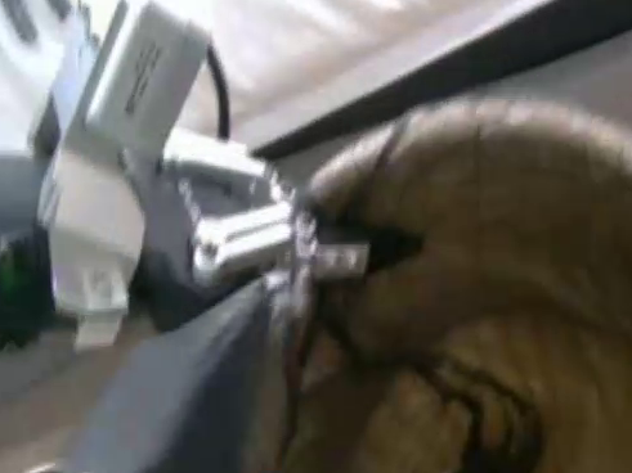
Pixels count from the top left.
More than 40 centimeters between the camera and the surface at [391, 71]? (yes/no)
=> yes
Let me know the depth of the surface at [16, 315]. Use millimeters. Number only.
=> 297
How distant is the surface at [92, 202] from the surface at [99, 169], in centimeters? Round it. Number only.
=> 1
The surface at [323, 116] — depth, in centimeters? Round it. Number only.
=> 76
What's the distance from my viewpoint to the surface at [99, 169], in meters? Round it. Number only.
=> 0.28
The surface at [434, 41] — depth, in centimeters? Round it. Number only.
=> 76
